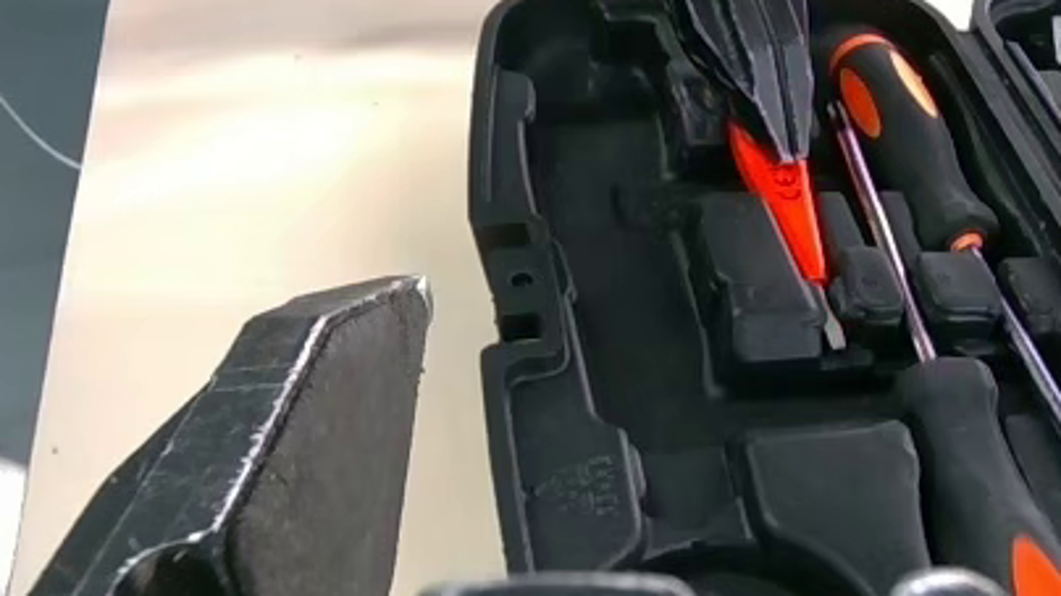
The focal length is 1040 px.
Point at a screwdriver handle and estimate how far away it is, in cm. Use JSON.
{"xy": [888, 103], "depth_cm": 27.0}
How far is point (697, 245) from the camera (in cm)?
24.6
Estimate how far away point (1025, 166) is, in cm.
25.4
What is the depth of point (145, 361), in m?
0.231
